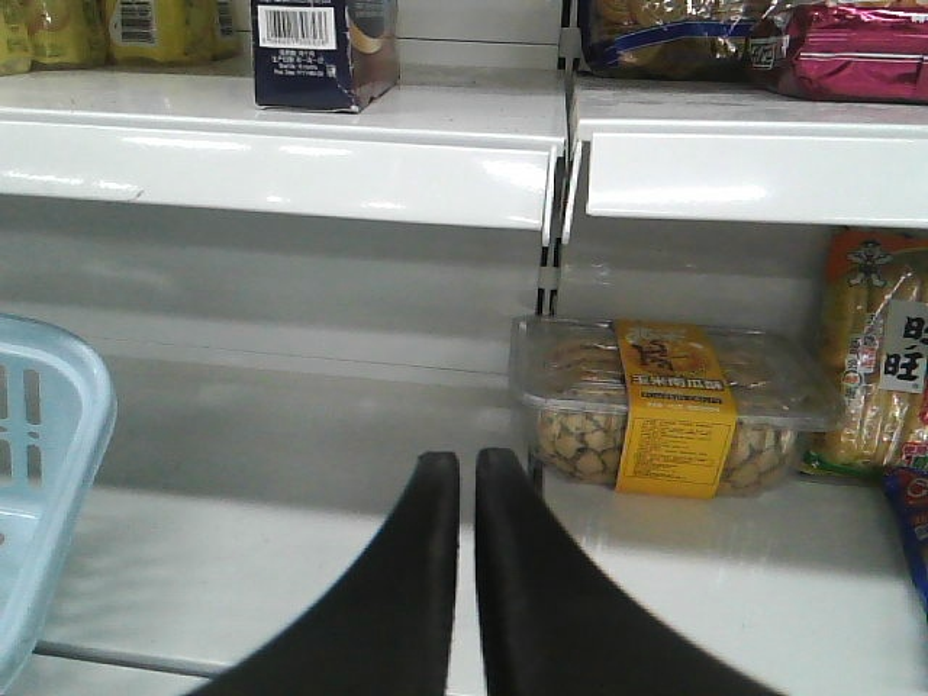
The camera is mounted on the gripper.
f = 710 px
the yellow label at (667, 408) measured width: 7.1 cm
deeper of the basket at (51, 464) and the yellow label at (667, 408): The yellow label
